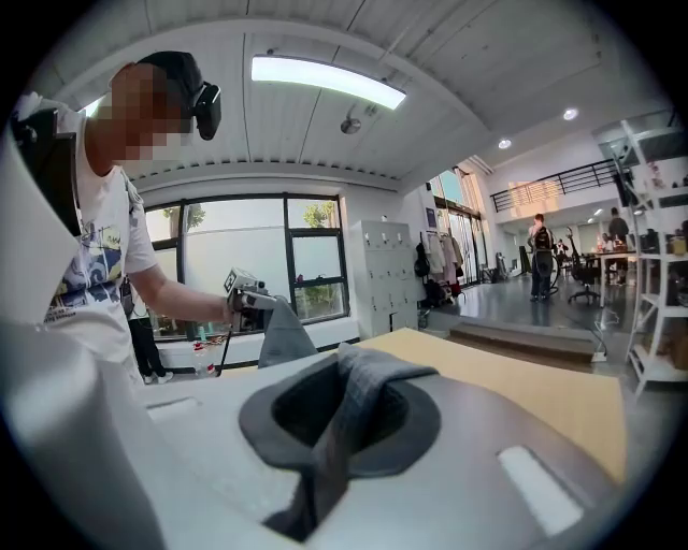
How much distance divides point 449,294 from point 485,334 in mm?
1474

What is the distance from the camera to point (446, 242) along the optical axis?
294.6 centimetres

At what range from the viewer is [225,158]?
1.64 m

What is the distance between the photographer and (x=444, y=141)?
1725 mm

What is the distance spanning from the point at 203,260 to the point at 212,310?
7.931 feet

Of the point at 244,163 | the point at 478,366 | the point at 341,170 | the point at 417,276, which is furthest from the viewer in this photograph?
the point at 417,276

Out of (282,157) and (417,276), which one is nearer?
(282,157)

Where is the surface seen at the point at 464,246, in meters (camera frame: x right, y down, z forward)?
(3.697, -0.836, 4.320)

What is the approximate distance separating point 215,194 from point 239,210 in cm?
48.8

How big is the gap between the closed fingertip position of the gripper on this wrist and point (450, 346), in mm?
758

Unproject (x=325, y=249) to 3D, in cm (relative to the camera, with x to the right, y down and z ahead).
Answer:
(-34.3, -40.2, 270.4)

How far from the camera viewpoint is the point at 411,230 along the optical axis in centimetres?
309.0

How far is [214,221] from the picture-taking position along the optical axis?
6.701 ft

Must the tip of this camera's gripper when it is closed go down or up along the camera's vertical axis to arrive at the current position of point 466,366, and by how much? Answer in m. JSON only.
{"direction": "down", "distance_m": 0.283}

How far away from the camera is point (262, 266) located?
7.553 feet

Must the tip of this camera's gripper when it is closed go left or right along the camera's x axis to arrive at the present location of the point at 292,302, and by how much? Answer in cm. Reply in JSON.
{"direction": "left", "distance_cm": 80.4}

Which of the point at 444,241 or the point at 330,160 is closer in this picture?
the point at 330,160

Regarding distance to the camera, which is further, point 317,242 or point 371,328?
point 317,242

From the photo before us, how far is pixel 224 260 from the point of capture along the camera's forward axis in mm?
2082

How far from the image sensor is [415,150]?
79.36 inches

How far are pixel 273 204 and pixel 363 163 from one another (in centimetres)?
162.6

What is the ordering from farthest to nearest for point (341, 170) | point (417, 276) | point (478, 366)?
point (417, 276)
point (341, 170)
point (478, 366)

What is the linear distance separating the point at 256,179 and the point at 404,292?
9.223ft

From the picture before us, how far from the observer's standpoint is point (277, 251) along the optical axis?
240.1 centimetres

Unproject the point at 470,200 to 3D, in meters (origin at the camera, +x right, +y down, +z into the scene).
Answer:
(4.576, -2.688, 4.773)

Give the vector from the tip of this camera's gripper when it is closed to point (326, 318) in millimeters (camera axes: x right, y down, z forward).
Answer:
(-317, 708, 2559)

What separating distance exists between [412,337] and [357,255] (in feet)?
5.49
